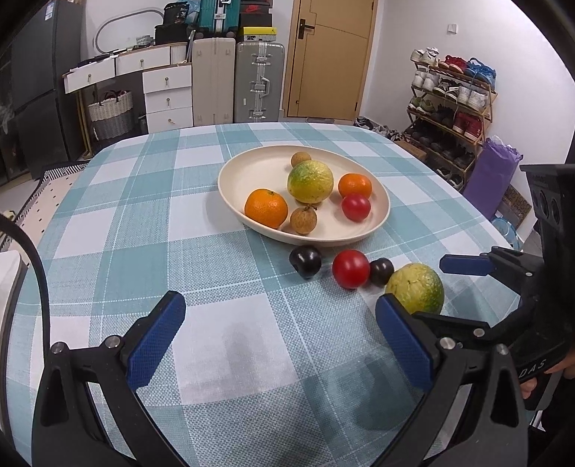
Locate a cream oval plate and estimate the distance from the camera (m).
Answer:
(249, 169), 0.360 m

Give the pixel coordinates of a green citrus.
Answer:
[415, 289]

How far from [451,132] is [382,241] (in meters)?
1.923

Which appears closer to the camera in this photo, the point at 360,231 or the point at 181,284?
the point at 181,284

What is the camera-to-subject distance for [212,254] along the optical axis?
0.793 feet

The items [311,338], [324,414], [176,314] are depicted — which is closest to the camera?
[176,314]

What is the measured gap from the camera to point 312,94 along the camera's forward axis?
2284mm

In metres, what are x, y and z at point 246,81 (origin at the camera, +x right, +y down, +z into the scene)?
(-0.317, -1.200, 1.496)

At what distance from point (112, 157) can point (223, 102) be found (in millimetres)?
1480

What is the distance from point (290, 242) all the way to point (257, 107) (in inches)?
70.43

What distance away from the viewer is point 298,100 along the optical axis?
2.294 metres

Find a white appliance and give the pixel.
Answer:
[0, 292]

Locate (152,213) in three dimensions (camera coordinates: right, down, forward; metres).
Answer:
(-0.186, -0.026, 0.276)

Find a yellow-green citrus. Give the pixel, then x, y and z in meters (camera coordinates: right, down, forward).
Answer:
[310,176], at (0.029, -0.071, 0.281)

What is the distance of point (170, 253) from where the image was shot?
9.19 inches

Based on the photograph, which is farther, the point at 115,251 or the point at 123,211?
the point at 123,211

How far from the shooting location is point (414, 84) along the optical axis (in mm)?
1533

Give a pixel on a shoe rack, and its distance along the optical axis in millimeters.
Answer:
(450, 106), 1431 millimeters

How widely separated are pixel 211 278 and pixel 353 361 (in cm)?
15.8

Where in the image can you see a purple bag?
(491,176)

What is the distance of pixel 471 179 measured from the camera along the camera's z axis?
140.9cm

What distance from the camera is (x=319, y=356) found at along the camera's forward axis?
0.573 ft

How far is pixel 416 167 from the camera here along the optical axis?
1.711 ft
